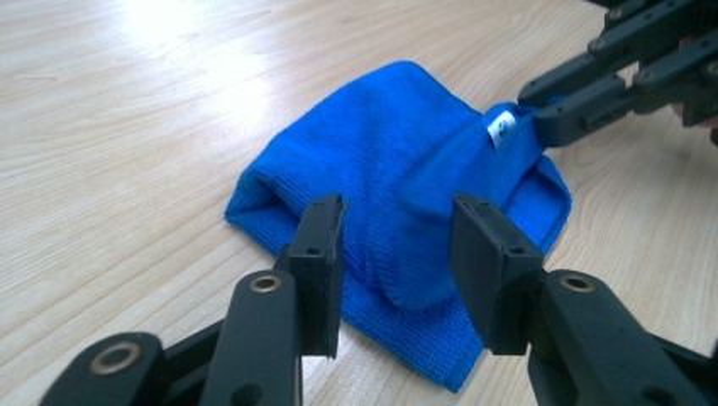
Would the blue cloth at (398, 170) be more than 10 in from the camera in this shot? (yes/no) No.
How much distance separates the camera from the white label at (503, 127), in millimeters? 176 mm.
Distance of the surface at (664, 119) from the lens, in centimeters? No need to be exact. 28 cm.
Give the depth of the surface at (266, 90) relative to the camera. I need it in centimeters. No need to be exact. 25 cm.
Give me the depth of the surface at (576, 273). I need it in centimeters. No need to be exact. 7 cm.
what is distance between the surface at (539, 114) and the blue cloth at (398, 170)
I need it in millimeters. 75 mm.
